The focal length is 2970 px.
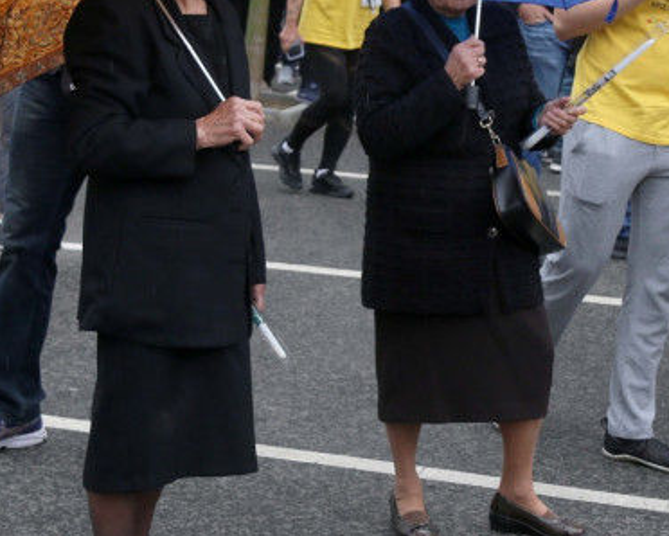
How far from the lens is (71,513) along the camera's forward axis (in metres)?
8.21

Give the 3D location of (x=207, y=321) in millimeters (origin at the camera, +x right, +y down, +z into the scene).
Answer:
(-278, 117, 6540)

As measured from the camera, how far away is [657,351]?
30.8 ft

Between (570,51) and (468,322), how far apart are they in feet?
29.7

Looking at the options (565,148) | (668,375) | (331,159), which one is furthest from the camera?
(331,159)

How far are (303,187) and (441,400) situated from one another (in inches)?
368

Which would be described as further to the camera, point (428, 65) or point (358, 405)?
point (358, 405)

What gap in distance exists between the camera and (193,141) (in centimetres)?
638

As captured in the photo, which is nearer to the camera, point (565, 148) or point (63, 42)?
point (63, 42)

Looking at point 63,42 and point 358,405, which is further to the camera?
point 358,405

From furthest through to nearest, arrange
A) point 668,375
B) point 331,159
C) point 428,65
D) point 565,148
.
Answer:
point 331,159, point 668,375, point 565,148, point 428,65

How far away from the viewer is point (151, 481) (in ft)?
21.6

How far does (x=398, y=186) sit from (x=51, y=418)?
2.13 meters

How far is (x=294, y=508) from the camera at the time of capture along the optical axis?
8.46 meters

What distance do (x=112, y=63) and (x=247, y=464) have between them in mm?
1000

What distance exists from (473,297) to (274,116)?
45.1ft

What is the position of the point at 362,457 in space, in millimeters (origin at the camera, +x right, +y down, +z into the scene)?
(87, 592, 9278)

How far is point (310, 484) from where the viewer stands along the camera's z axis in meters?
8.81

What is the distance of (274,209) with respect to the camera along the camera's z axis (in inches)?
639

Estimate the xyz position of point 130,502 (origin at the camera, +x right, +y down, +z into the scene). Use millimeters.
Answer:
(-462, 531, 6743)

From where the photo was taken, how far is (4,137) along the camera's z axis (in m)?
11.5

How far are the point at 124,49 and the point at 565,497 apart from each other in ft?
9.79

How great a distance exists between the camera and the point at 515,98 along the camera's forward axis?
8.03 metres
